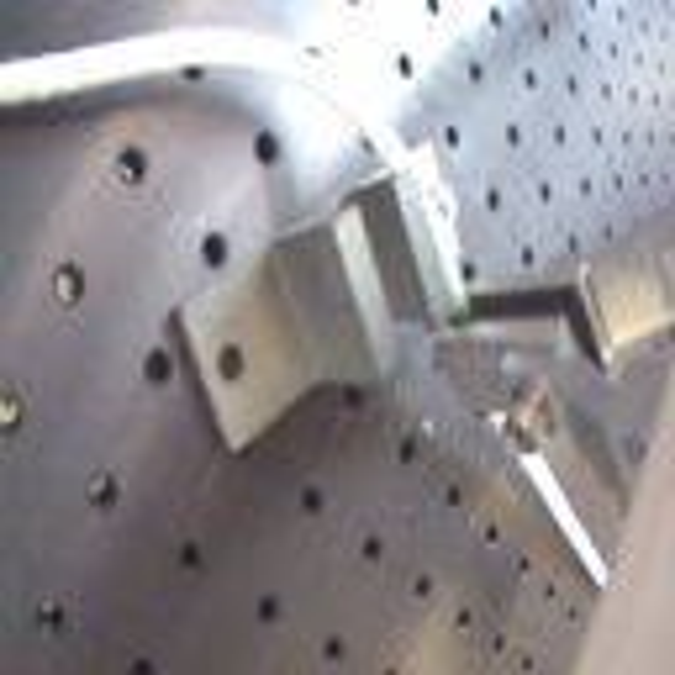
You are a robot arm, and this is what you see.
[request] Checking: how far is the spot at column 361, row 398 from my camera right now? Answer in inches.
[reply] 6.0 inches
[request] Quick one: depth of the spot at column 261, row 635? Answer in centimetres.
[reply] 13.1 centimetres
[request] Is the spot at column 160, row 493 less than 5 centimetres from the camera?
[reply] no
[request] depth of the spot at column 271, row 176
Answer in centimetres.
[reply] 13.2 centimetres
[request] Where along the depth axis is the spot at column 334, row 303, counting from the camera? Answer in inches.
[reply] 4.7 inches
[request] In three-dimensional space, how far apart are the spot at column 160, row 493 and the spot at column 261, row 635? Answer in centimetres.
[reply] 3.9 centimetres
